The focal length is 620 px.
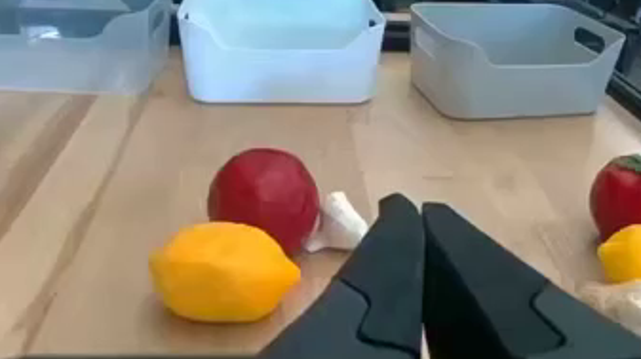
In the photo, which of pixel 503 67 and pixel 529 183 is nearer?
pixel 529 183

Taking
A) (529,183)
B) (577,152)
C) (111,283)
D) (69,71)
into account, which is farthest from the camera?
(69,71)

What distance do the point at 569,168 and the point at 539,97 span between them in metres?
0.100

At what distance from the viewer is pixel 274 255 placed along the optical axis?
1.082ft

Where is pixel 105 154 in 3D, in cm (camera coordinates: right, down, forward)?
(-16.6, -2.0, 49.3)

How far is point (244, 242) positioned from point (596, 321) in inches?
10.73

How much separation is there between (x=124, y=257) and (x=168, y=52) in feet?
1.258

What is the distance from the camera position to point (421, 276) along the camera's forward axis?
7.8 cm

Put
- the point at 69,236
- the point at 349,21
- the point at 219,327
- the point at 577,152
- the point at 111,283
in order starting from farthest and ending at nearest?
the point at 349,21, the point at 577,152, the point at 69,236, the point at 111,283, the point at 219,327

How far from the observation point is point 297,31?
667 mm

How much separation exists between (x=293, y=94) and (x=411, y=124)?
115mm

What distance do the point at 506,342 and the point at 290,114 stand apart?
522mm

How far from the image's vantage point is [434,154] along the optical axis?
0.518 m

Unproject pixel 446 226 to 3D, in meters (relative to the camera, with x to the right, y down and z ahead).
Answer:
(0.019, 0.007, 0.095)

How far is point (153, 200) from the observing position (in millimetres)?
442

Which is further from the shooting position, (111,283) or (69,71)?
(69,71)

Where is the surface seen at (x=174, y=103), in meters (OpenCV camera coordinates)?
(-0.137, -0.073, 0.586)

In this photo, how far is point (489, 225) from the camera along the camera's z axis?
430mm

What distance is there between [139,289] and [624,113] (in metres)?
0.510

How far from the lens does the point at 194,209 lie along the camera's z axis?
0.432 meters

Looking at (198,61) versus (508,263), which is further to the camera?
(198,61)

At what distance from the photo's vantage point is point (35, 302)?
13.71 inches

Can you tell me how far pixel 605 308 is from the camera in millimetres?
326
